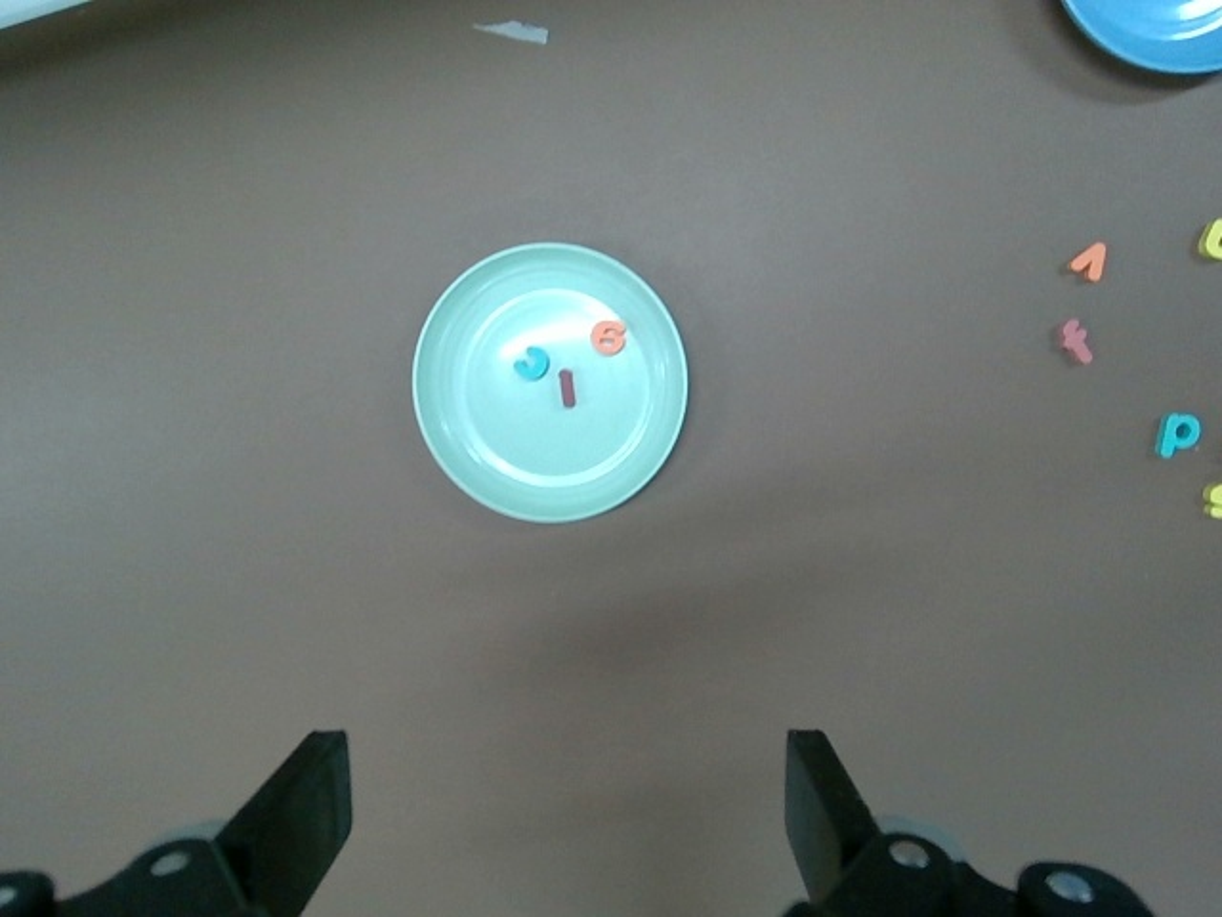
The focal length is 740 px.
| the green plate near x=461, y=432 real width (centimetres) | 19.7 |
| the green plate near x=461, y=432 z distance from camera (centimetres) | 54.6 |
